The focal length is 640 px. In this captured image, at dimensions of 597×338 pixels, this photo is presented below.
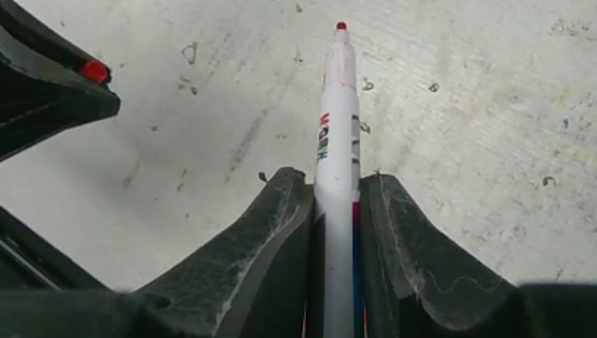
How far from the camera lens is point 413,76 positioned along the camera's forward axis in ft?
1.136

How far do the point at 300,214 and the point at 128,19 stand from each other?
13.46 inches

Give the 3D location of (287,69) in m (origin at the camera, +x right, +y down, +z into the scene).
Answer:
(-0.006, -0.059, 0.373)

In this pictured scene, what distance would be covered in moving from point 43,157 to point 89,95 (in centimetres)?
13.5

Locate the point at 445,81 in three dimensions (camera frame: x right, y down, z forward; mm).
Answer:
(81, -48, 340)

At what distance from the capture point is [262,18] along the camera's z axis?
0.383m

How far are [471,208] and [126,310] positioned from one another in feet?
1.016

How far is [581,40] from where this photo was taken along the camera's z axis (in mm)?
317

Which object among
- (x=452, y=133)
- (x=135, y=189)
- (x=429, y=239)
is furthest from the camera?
(x=135, y=189)

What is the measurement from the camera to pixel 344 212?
0.128 m

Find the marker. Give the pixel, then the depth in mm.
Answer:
[335,111], 150 mm

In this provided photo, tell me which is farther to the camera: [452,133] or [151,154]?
[151,154]

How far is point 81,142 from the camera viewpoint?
41.6 centimetres

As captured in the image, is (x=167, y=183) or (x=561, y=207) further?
(x=167, y=183)

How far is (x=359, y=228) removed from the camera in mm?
127

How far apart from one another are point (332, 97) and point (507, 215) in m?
0.198

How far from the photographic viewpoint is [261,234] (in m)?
0.100

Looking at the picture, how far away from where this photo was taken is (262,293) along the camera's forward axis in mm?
78
